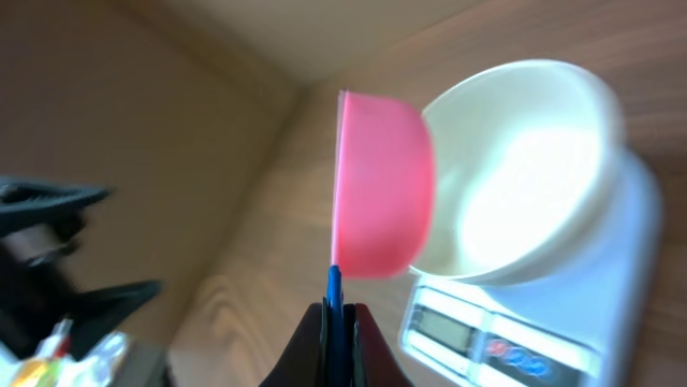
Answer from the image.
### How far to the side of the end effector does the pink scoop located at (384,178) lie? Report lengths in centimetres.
1.4 centimetres to the right

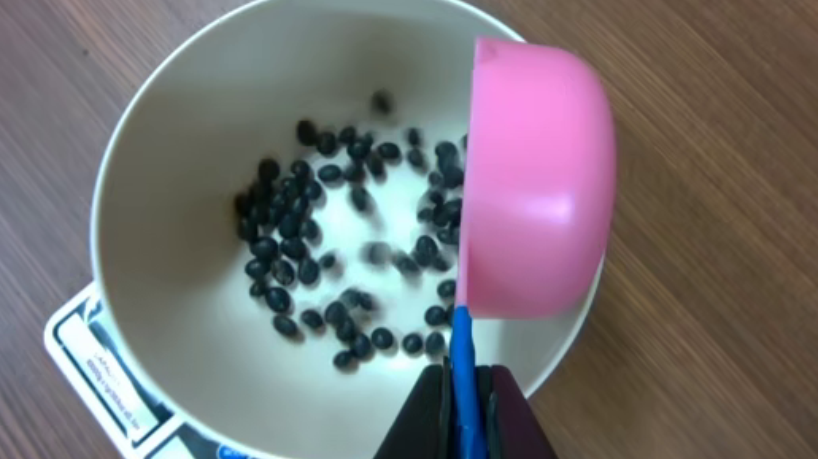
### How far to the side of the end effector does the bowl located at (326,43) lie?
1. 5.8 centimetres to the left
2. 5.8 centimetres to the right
1

